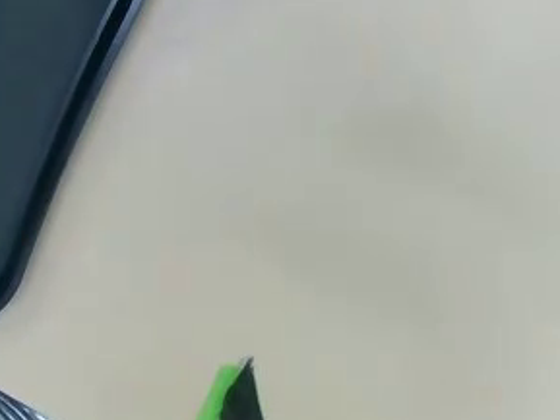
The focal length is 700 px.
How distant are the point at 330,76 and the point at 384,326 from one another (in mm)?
136

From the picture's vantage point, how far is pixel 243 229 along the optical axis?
0.353 m

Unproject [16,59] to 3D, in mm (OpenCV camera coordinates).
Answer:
(-135, -74, 330)

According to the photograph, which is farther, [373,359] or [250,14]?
[373,359]

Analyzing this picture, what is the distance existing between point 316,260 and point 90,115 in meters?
0.137

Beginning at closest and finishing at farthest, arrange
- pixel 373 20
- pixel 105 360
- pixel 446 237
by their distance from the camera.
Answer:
pixel 373 20 < pixel 446 237 < pixel 105 360

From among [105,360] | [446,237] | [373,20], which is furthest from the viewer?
[105,360]

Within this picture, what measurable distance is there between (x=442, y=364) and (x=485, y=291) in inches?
1.93

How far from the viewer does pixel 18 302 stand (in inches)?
14.64

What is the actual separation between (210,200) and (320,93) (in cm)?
7.7

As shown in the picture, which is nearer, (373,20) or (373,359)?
(373,20)

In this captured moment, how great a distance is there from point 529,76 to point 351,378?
18.8 centimetres

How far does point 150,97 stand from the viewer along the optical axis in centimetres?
33.5

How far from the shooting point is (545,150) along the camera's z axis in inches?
13.08

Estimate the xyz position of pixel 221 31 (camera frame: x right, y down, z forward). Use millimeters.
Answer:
(-29, -84, 324)

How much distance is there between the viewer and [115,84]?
33.4 cm

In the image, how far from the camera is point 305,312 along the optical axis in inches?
14.36

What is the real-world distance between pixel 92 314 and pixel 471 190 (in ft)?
0.702

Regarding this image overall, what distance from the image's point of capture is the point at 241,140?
33.9 cm

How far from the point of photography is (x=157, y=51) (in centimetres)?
32.8

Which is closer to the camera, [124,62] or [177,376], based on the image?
[124,62]

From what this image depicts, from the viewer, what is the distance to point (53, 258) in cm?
36.3

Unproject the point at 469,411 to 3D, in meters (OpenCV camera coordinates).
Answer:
(0.107, 0.118, 0.380)
